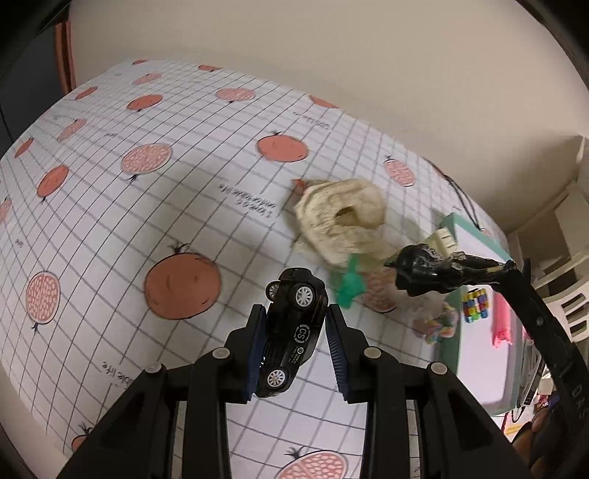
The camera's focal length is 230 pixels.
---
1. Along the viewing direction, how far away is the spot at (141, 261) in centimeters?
17.4
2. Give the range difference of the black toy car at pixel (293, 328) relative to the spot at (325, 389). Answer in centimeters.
-6.2
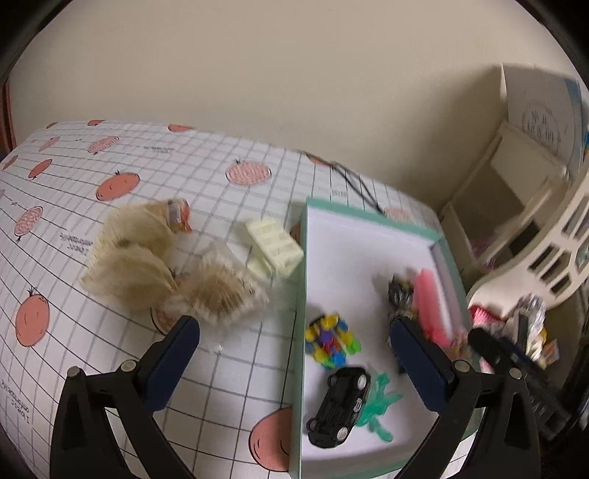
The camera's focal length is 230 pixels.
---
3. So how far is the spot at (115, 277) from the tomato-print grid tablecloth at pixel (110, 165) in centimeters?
25.5
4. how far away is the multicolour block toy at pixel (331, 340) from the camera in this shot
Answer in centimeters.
16.0
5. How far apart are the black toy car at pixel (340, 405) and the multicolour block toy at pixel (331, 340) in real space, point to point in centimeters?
5.2
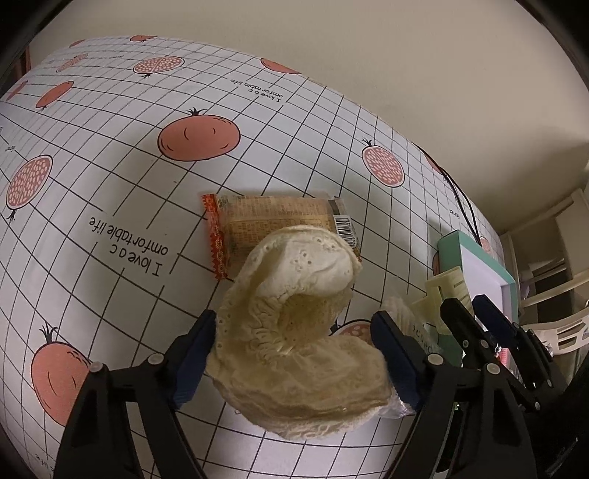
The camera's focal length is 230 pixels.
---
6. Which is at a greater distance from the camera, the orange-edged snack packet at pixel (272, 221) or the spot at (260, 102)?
spot at (260, 102)
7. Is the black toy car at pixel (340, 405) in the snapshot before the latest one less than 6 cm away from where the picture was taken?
no
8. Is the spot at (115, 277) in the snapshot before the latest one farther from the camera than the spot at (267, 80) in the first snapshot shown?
no
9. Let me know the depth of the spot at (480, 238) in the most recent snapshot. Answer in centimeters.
29.0
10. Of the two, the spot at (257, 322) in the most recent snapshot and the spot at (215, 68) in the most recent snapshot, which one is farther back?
spot at (215, 68) in the most recent snapshot
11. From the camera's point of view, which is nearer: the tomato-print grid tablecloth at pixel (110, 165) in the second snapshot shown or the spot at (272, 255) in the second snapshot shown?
spot at (272, 255) in the second snapshot shown
